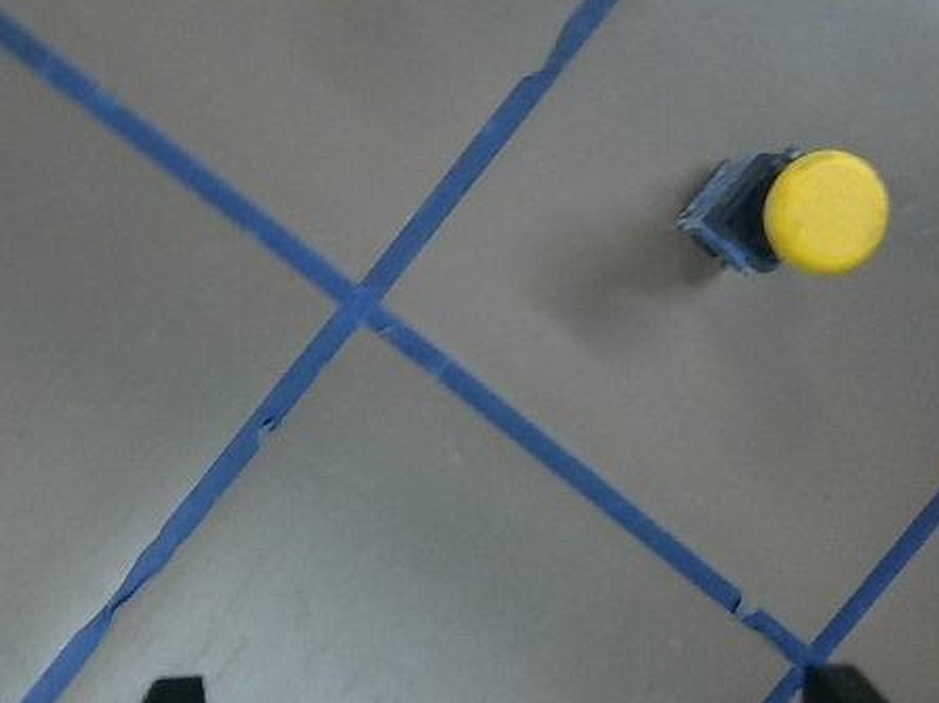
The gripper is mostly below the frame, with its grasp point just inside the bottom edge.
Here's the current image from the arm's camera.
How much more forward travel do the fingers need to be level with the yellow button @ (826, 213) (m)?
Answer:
0.145 m
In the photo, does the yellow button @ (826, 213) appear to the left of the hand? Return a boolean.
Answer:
false
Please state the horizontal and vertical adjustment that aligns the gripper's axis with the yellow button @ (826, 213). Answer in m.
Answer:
0.110 m to the right, 0.084 m up
